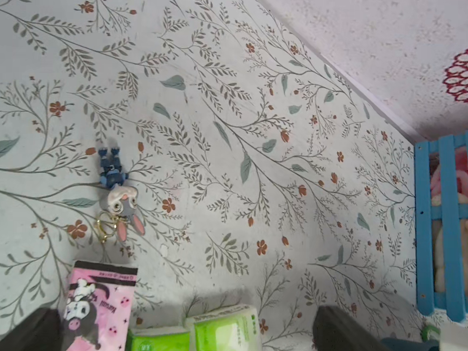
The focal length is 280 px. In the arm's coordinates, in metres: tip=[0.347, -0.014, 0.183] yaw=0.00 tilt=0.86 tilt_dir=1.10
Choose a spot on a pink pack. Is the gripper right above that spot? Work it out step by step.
Pink pack: at (101, 284)
Going straight down, the gripper lands at: (105, 277)
Offset right in the image ≈ -0.003 m
Offset up in the image ≈ -0.004 m
Image right, in the arm's axes = (cos(yaw), sin(yaw)) = (cos(0.00), sin(0.00)) = (1.000, 0.000)
Image up, in the arm's axes = (-sin(yaw), cos(yaw)) = (0.000, 1.000)
Move = offset right × image right + offset up × image up = -0.003 × (1.000, 0.000) + (-0.004) × (0.000, 1.000) = (-0.003, -0.004) m
Target = tip + move = (0.347, -0.014) + (-0.003, -0.004) = (0.344, -0.018) m
Length of the move = √((-0.003)² + (-0.004)²) = 0.005 m
Lined up (within 0.02 m)? 0.005 < 0.02, so yes
